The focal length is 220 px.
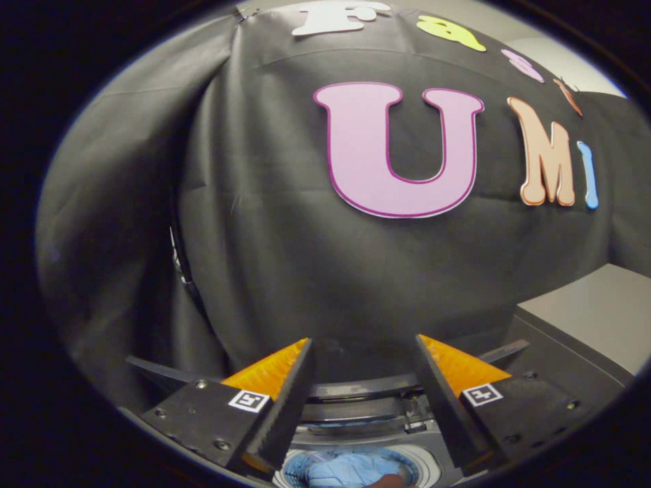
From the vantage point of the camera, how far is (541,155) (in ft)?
0.871

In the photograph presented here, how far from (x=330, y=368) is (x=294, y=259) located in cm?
30.3

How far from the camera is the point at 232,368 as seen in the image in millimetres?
355

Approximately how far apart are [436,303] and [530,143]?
1.489 ft

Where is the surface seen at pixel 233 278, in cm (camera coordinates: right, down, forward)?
(-15.8, 6.5, 35.0)

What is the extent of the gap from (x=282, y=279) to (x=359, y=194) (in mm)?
216

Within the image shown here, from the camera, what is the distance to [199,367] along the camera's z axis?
0.907 ft

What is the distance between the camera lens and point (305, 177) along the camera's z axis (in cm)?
35.7

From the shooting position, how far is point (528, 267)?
35.4 centimetres

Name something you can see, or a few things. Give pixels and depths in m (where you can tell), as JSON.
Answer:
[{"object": "clothes", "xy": [350, 470]}, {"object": "small square marker", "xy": [249, 400], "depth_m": 0.062}, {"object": "washing machine", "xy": [361, 400]}]

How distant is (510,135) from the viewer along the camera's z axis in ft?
0.895

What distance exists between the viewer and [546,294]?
0.535ft

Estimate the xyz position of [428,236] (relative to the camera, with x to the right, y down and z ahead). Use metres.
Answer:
(0.180, -0.017, 0.360)

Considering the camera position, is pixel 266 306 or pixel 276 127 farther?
pixel 266 306

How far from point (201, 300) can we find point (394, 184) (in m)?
0.409

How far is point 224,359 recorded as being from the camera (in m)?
0.345

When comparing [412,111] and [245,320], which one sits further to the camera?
[245,320]

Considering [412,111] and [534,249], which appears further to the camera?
[534,249]
